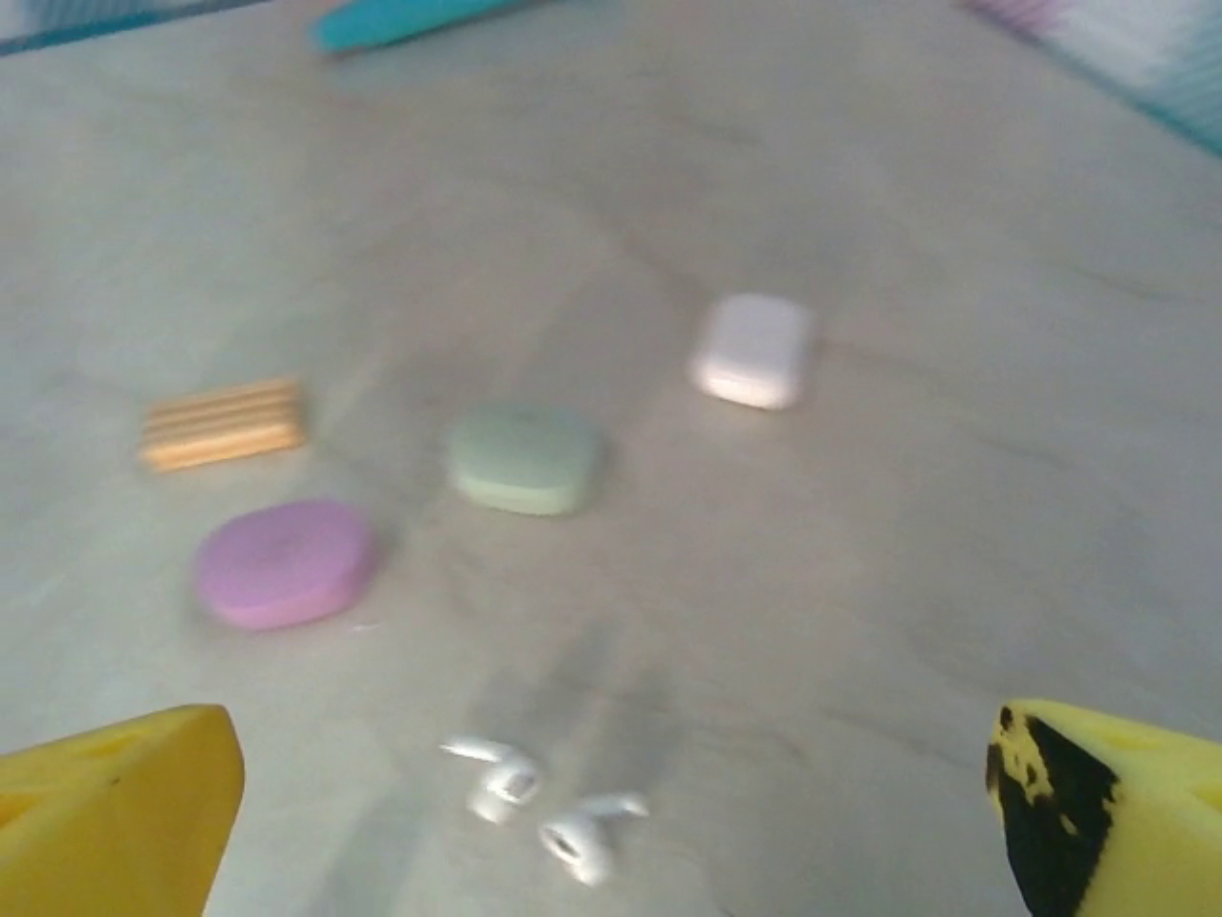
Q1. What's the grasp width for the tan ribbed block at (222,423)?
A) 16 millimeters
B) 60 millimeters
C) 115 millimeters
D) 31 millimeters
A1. D)

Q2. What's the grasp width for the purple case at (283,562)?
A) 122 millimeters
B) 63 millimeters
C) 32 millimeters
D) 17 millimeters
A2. B)

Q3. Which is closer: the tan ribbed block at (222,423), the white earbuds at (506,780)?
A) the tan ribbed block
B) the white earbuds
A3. B)

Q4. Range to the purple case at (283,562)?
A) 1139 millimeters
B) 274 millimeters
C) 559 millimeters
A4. B)

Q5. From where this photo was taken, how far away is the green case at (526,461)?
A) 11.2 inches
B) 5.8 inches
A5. A)

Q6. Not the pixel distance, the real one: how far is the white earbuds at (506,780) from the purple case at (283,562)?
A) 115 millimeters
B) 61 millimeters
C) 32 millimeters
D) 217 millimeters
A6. A)

